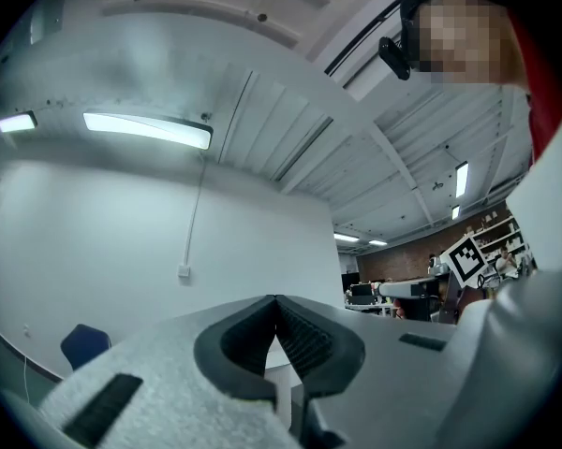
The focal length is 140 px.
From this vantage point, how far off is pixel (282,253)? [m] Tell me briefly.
The image puts pixel (282,253) at a depth of 1.59 m.
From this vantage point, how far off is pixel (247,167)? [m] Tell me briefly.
The image puts pixel (247,167) at a depth of 1.72 m.
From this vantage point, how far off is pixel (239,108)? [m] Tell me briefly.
The image puts pixel (239,108) at a depth of 1.01 m.
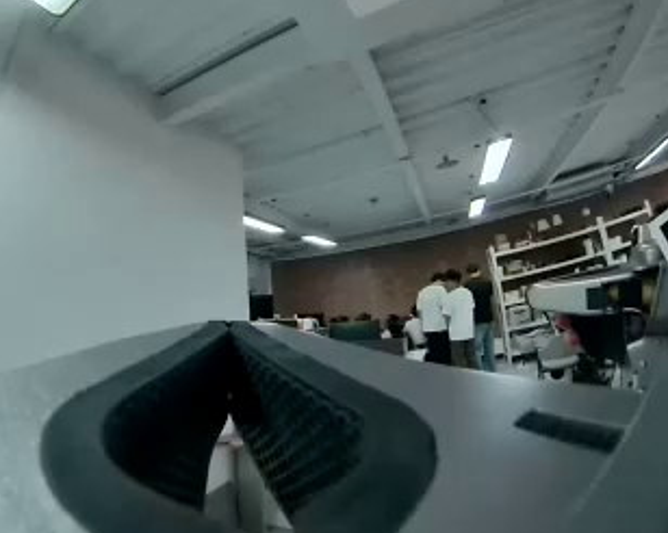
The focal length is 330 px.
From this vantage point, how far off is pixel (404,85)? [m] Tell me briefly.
The image puts pixel (404,85) at a depth of 2.22 m.
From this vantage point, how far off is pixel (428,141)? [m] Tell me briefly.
The image puts pixel (428,141) at a depth of 3.25 m.
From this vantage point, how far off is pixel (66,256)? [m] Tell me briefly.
The image puts pixel (66,256) at a depth of 1.14 m.
